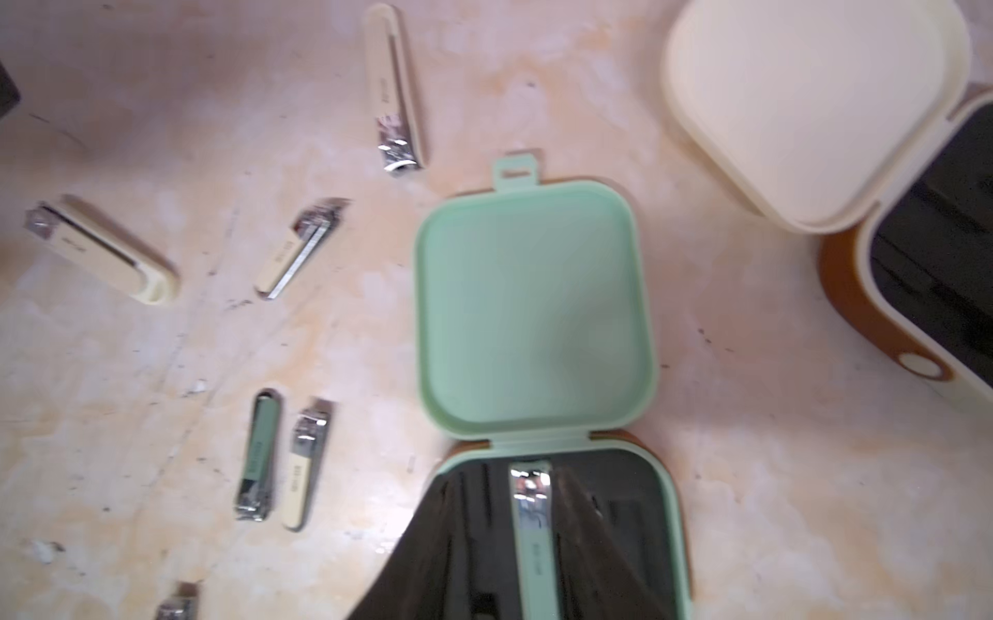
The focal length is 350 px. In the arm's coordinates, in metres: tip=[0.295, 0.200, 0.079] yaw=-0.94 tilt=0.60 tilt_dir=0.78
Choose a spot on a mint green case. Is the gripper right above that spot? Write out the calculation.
Mint green case: at (536, 356)
Where the gripper would land: (512, 445)
Gap right in the picture ≈ 0.011 m
Gap up in the picture ≈ 0.038 m
Picture right, in the arm's axes = (cos(yaw), sin(yaw)) = (cos(-0.94), sin(-0.94)) = (0.590, -0.808)
Picture up, in the arm's axes = (-sin(yaw), cos(yaw)) = (0.808, 0.590)
Move = gap right × picture right + gap up × picture up = 0.011 × (0.590, -0.808) + 0.038 × (0.808, 0.590) = (0.037, 0.014) m
Target = tip + move = (0.295, 0.200) + (0.037, 0.014) = (0.332, 0.214) m
Length of the move = √(0.037² + 0.014²) = 0.040 m
Lined up (within 0.02 m)? 0.040 ≥ 0.02, so no
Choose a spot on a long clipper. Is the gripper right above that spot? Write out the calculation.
Long clipper: at (108, 263)
Where the gripper would land: (512, 445)
Gap right in the picture ≈ -0.231 m
Gap up in the picture ≈ 0.083 m
Picture right, in the arm's axes = (cos(yaw), sin(yaw)) = (cos(-0.94), sin(-0.94)) = (0.590, -0.808)
Picture up, in the arm's axes = (-sin(yaw), cos(yaw)) = (0.808, 0.590)
Move = gap right × picture right + gap up × picture up = -0.231 × (0.590, -0.808) + 0.083 × (0.808, 0.590) = (-0.069, 0.236) m
Target = tip + move = (0.295, 0.200) + (-0.069, 0.236) = (0.226, 0.436) m
Length of the move = √((-0.069)² + 0.236²) = 0.246 m
Lined up (within 0.02 m)? 0.246 ≥ 0.02, so no
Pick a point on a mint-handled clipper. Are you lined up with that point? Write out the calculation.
Mint-handled clipper: at (253, 500)
Where the gripper would land: (512, 445)
Gap right in the picture ≈ -0.131 m
Gap up in the picture ≈ -0.030 m
Picture right, in the arm's axes = (cos(yaw), sin(yaw)) = (cos(-0.94), sin(-0.94)) = (0.590, -0.808)
Picture up, in the arm's axes = (-sin(yaw), cos(yaw)) = (0.808, 0.590)
Move = gap right × picture right + gap up × picture up = -0.131 × (0.590, -0.808) + (-0.030) × (0.808, 0.590) = (-0.102, 0.088) m
Target = tip + move = (0.295, 0.200) + (-0.102, 0.088) = (0.193, 0.288) m
Length of the move = √((-0.102)² + 0.088²) = 0.135 m
Lined up (within 0.02 m)? 0.135 ≥ 0.02, so no
